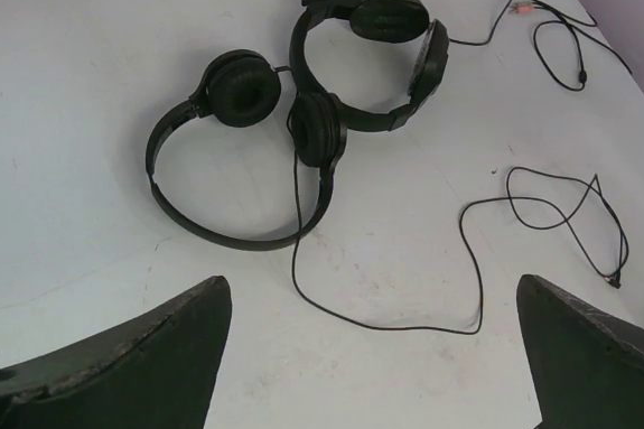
How far is the small black headset seen at [238, 91] in front of your fingers, counting only the gripper's forward direction in centimeters? Format: JSON

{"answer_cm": 28.0}

Side of the small black headset seen at [238, 91] with respect to the end effector: left or right? Format: JSON

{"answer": "left"}

